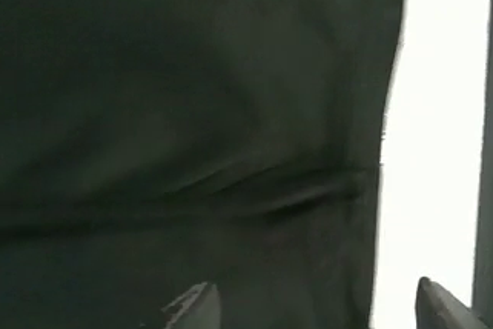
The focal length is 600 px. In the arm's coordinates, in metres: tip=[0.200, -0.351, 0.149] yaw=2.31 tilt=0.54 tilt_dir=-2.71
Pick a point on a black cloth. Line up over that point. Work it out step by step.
Black cloth: pixel (60, 146)
Spot straight below the gripper: (263, 153)
Offset right in the image ~ -0.088 m
Offset up in the image ~ 0.009 m
Image right, in the arm's axes = (cos(yaw), sin(yaw)) = (cos(2.31), sin(2.31)) = (-0.674, 0.739)
Image up, in the arm's axes = (-sin(yaw), cos(yaw)) = (-0.739, -0.674)
Move = offset right * image right + offset up * image up = -0.088 * (-0.674, 0.739) + 0.009 * (-0.739, -0.674) = (0.053, -0.071) m
Target = tip + move = (0.200, -0.351) + (0.053, -0.071) = (0.253, -0.422) m
Length of the move = sqrt(0.053**2 + (-0.071)**2) = 0.089 m
Already lined up (within 0.02 m)? 0.089 >= 0.02, so no
